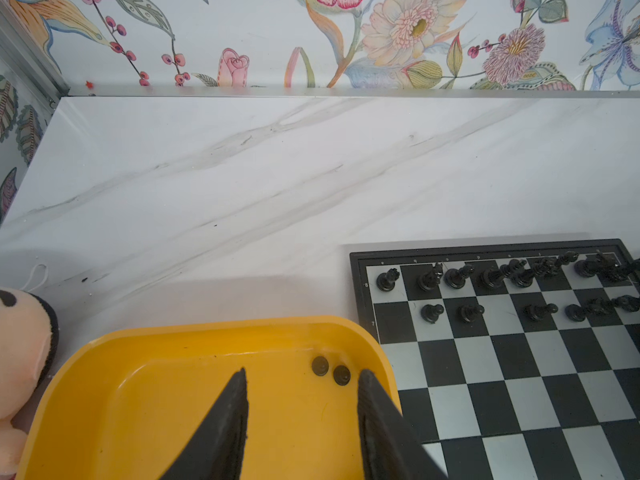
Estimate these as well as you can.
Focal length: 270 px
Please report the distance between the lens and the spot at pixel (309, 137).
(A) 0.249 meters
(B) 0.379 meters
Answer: B
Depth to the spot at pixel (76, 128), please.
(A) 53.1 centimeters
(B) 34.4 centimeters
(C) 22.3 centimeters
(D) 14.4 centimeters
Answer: B
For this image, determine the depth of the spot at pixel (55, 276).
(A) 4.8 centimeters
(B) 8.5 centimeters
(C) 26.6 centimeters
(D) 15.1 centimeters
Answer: C
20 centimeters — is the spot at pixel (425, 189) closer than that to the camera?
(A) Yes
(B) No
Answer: B
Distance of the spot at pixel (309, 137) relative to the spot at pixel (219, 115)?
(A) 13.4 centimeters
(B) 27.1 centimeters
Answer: A
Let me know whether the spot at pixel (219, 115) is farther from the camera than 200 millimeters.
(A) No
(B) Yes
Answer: B
